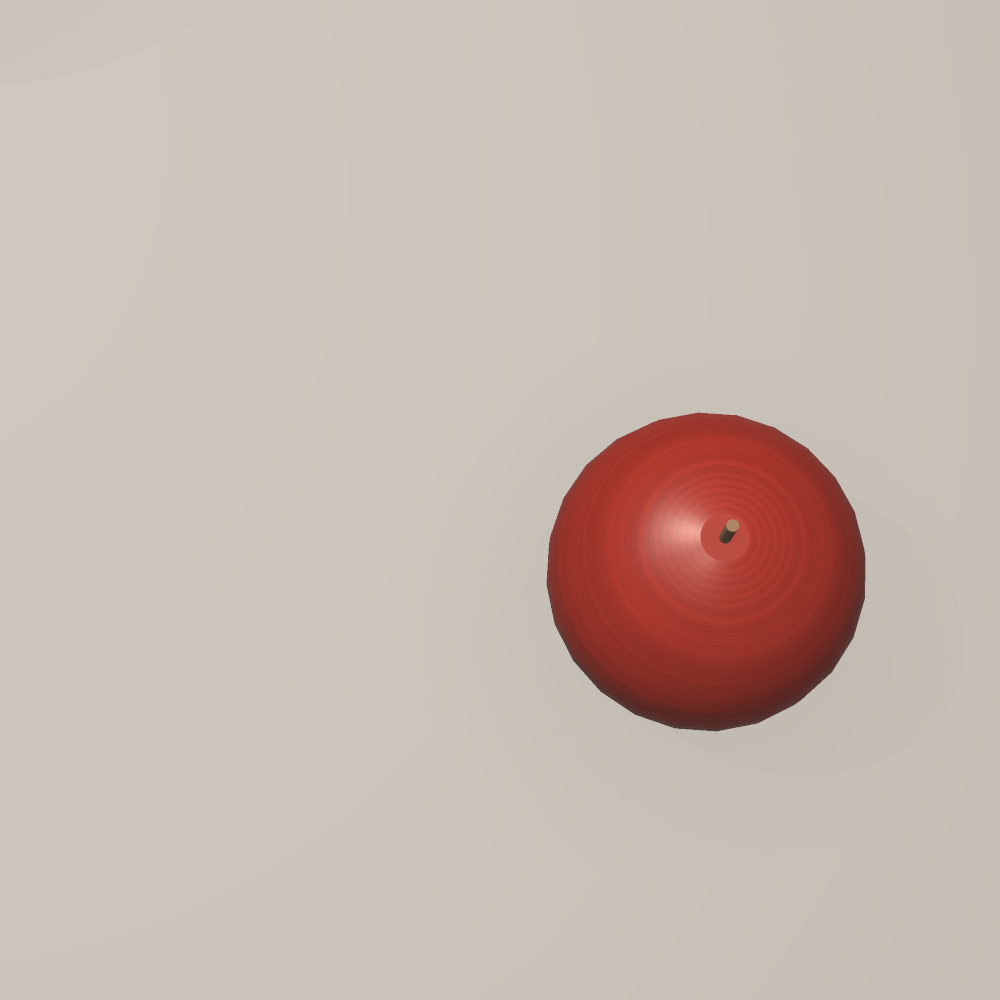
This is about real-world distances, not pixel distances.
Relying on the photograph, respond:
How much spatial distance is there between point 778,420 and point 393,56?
0.453 ft

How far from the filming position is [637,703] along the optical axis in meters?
0.344

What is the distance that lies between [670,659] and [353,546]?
95 mm

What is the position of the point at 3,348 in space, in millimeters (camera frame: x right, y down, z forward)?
(-123, -38, 404)

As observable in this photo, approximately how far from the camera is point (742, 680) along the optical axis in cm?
33.2

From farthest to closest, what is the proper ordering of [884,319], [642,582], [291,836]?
[884,319]
[291,836]
[642,582]

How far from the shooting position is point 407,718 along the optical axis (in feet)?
1.252

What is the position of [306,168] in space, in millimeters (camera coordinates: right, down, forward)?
(-49, -85, 417)

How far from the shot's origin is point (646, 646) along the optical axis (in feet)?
1.087

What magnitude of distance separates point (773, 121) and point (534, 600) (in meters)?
0.141

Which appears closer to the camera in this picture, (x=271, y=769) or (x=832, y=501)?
(x=832, y=501)

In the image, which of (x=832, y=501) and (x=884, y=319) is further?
(x=884, y=319)

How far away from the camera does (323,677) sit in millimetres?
384

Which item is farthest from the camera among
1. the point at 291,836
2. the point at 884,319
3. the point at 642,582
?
the point at 884,319

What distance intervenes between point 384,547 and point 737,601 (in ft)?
0.330

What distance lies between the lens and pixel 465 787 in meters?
0.378

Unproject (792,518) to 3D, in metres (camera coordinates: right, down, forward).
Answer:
(0.059, 0.004, 0.331)

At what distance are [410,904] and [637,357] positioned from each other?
143mm

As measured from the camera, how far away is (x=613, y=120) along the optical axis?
0.421m

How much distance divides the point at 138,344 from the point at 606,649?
148mm

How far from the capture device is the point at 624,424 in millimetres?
400

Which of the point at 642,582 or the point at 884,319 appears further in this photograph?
the point at 884,319

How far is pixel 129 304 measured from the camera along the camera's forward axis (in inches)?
16.03
